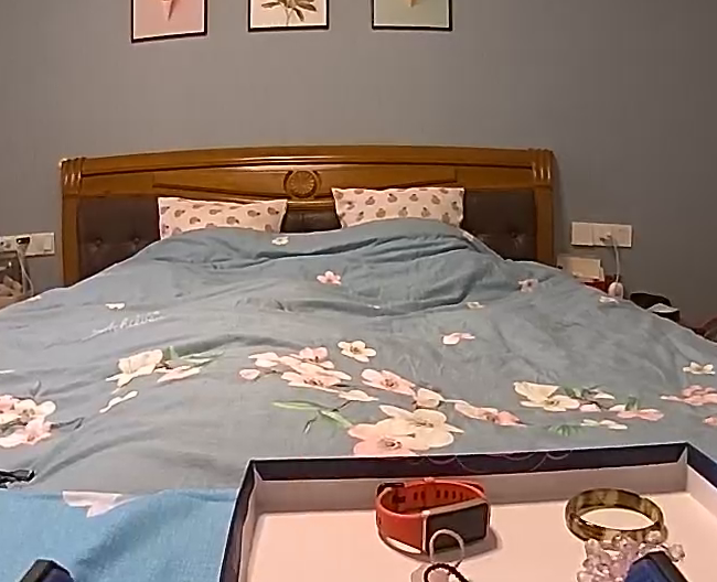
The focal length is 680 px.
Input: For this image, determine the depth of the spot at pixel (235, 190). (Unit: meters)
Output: 2.352m.
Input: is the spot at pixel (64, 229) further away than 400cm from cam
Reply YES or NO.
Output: NO.
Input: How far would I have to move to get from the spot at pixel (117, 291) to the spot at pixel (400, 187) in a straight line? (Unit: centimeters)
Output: 107.4cm.
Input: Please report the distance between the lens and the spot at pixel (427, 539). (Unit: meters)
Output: 0.345m.
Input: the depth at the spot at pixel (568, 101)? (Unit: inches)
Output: 96.2in.
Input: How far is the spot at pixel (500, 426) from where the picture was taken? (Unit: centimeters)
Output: 75.4cm.
